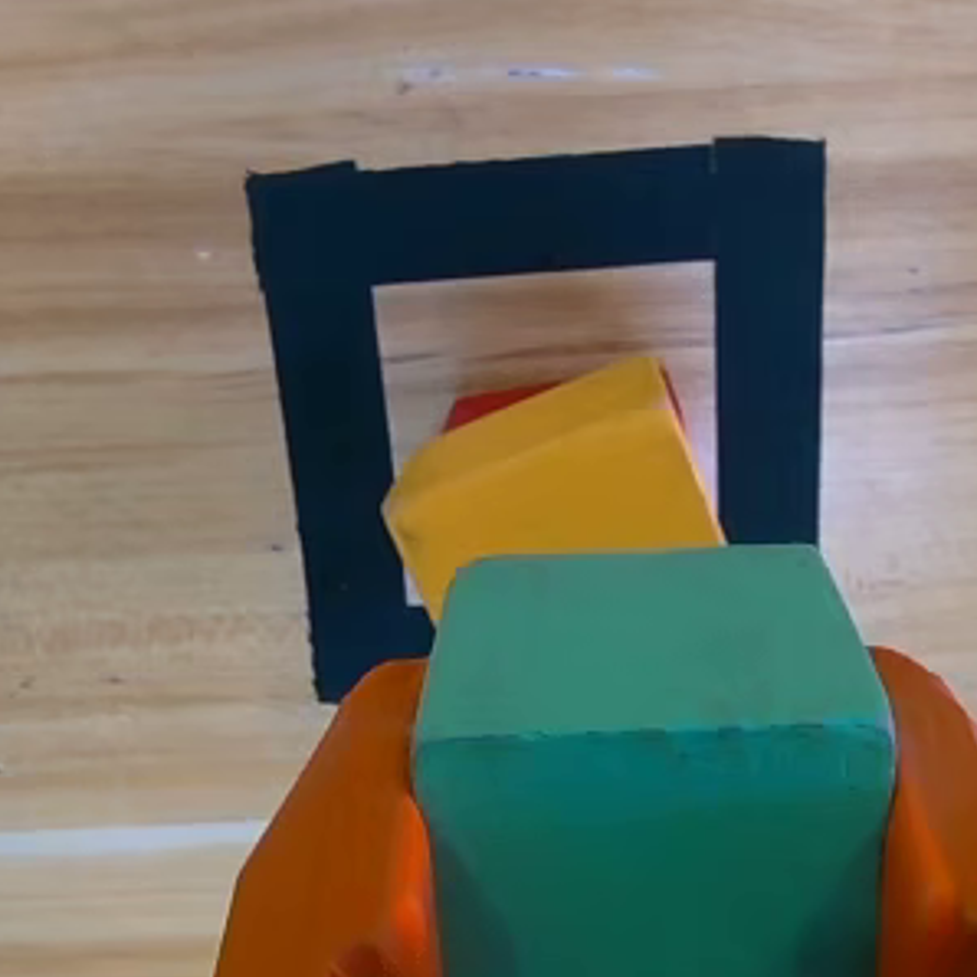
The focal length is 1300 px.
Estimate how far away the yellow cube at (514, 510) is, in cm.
17.0
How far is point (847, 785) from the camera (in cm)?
10.7
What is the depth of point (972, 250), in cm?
23.3
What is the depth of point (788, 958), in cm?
11.5
